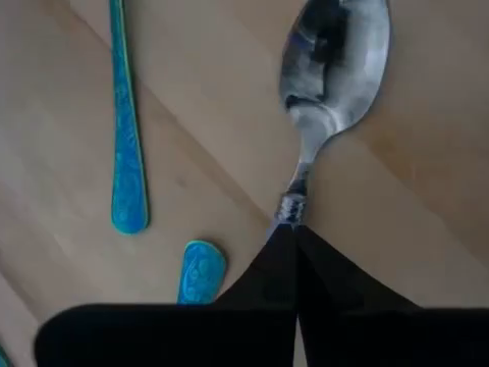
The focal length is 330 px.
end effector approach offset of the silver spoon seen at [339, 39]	0.031 m
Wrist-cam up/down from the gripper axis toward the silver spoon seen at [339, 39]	Up
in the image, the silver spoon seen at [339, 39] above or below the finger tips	Above
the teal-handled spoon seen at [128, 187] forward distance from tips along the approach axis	0.044 m
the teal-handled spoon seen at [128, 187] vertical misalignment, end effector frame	Up 0.004 m
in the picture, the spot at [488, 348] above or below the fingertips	Below
